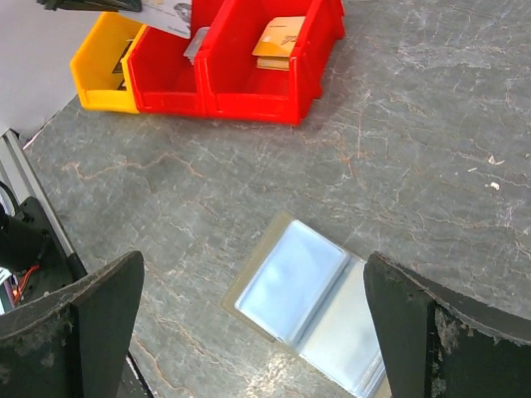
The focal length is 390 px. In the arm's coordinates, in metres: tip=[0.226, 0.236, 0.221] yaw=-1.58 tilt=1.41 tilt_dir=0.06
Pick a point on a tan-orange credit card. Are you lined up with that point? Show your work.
Tan-orange credit card: pixel (277, 39)
Spot straight below the gripper: (348, 349)
Gap right in the image ≈ -0.034 m
Gap up in the image ≈ 0.364 m
Image right, in the arm's axes = (cos(yaw), sin(yaw)) = (cos(-1.58), sin(-1.58)) = (-0.009, -1.000)
Image up, in the arm's axes = (-sin(yaw), cos(yaw)) = (1.000, -0.009)
Move = gap right × image right + gap up × image up = -0.034 × (-0.009, -1.000) + 0.364 × (1.000, -0.009) = (0.364, 0.031) m
New position = tip + move = (0.226, 0.236) + (0.364, 0.031) = (0.590, 0.267) m
Length of the move = √(0.364² + 0.031²) = 0.365 m
Lined up (within 0.02 m)? 0.365 ≥ 0.02, so no
